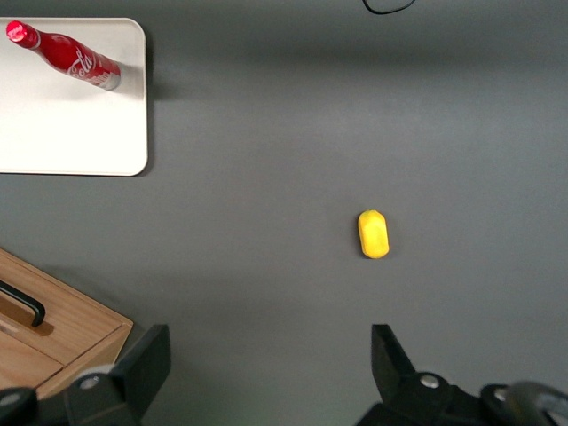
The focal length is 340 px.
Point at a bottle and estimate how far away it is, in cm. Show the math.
Position in the image: (69, 57)
Edge pixels: (56, 68), (71, 38)
Size in pixels = sqrt((71 - 56)^2 + (68 - 38)^2) = 34 px
Real size: about 4.7 cm
Distance = focal length * real size / size in pixels = 340 * 4.7 / 34 = 47.0 cm
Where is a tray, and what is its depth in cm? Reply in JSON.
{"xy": [64, 126], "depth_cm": 60.9}
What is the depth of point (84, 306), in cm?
61.4
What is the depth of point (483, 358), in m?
0.619
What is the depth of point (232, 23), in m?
0.575
